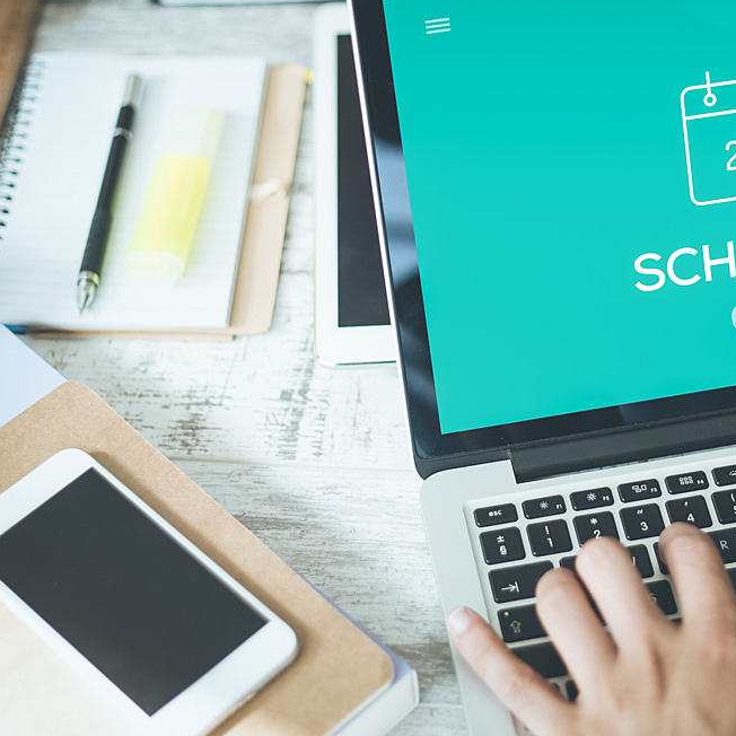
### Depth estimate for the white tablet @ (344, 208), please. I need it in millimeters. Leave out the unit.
574

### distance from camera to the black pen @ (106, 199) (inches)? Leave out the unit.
22.7

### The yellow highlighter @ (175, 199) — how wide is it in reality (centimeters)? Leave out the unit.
2.8

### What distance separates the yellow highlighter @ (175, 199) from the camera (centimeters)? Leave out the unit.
57.2

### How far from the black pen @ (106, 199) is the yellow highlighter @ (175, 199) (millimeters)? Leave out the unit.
35

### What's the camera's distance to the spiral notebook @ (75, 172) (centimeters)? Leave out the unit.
59.5

